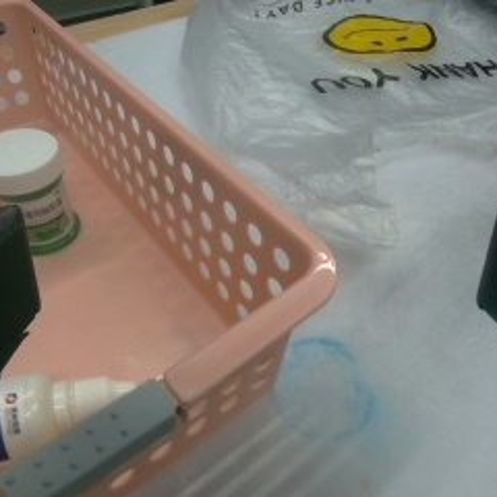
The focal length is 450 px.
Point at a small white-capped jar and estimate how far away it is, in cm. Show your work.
Position in the image: (17, 166)
Edge pixels: (9, 131), (42, 253)
Apparent size = √((42 − 9)² + (253 − 131)²) = 126 px
Actual size ≈ 6.4 cm
Depth = focal length × actual size / apparent size = 450 × 6.4 / 126 = 22.9 cm
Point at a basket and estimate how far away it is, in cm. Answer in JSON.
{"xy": [191, 274], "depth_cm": 22.7}
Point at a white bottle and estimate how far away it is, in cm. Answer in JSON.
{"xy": [34, 406], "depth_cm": 15.9}
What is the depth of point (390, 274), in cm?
24.7
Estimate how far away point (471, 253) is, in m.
0.260
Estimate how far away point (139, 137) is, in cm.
21.5
